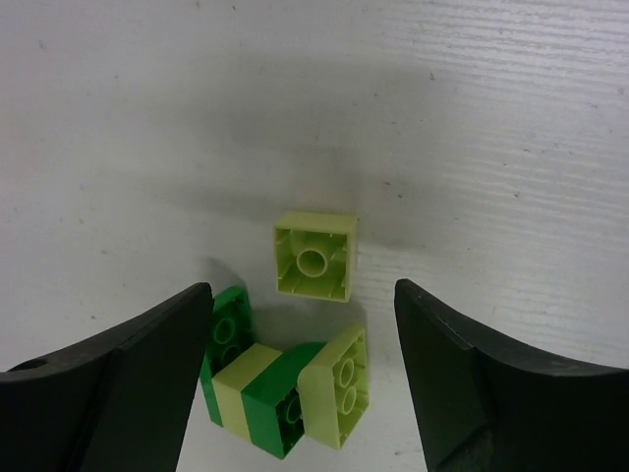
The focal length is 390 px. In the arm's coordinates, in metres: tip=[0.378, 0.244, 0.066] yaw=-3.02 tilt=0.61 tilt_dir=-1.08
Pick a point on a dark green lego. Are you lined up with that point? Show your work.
Dark green lego: at (271, 397)
Spot straight below the gripper: (311, 276)
Gap right in the image ≈ -0.014 m
Gap up in the image ≈ -0.052 m
Image right, in the arm's axes = (cos(yaw), sin(yaw)) = (cos(-3.02), sin(-3.02)) = (-0.993, -0.121)
Image up, in the arm's axes = (-sin(yaw), cos(yaw)) = (0.121, -0.993)
Move = gap right * image right + gap up * image up = -0.014 * (-0.993, -0.121) + (-0.052) * (0.121, -0.993) = (0.008, 0.053) m
New position = tip + move = (0.378, 0.244) + (0.008, 0.053) = (0.386, 0.297) m
Length of the move = sqrt(0.008^2 + 0.053^2) = 0.054 m
Lined up (within 0.02 m)? 0.054 >= 0.02, so no
